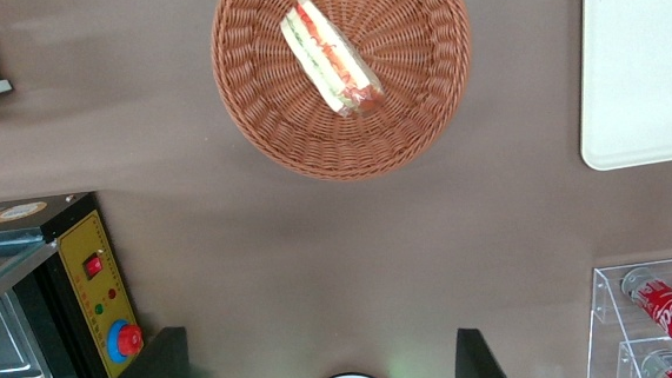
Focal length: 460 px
my fingertips and the sandwich, less than 87cm apart? (Y/N)
Y.
Wrist camera view: which way, up or down, to aim the gripper at the round reddish-brown basket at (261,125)?
Up, as the camera sees it.
From the tips of the fingers, how far forward along the approach axis is the round reddish-brown basket (centimetres)?
Estimated 41.2cm.
How far must the arm move sideways so the gripper is aligned with the round reddish-brown basket (centimetres)?
10.5cm to the left, approximately.
